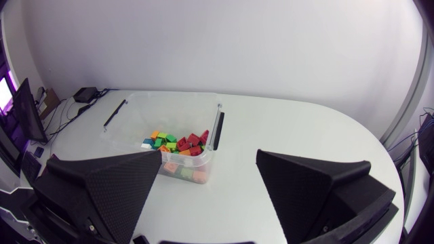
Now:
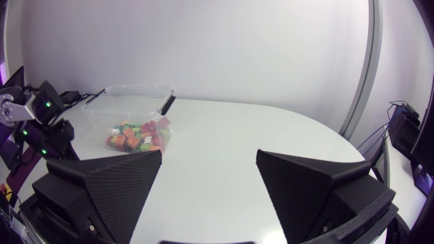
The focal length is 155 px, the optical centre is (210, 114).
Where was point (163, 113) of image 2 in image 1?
[214, 149]
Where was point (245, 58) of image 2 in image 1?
[297, 50]
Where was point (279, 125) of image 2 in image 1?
[329, 133]
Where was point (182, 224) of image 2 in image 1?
out of view
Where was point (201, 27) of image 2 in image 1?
[242, 9]
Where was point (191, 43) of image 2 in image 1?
[230, 29]
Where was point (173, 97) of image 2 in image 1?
[222, 115]
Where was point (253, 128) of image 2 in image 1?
[304, 138]
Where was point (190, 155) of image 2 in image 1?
[240, 178]
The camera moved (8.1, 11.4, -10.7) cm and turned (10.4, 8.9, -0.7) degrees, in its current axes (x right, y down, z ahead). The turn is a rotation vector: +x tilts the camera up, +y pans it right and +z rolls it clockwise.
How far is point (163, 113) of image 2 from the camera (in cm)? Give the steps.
Match in image 1: (214, 149)
Lens distortion: small
Without the rotation = (214, 149) rotated by (-10.4, -8.9, 0.7) degrees = (189, 181)
Shift in y = 181 - 113 = 68 px
Pixels from centre = 181 - 114 = 67 px
Depth = (focal length × move down - pixels from centre × move ahead) / shift = (155 × 11.4 - 67 × (-10.7)) / 68 = (1767 - (-716.9)) / 68 = 2483.9 / 68 = 36.5 cm
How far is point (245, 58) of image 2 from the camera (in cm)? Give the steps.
Match in image 1: (297, 50)
Lens distortion: too large to triangulate
Estimated depth ≈ 65.2 cm
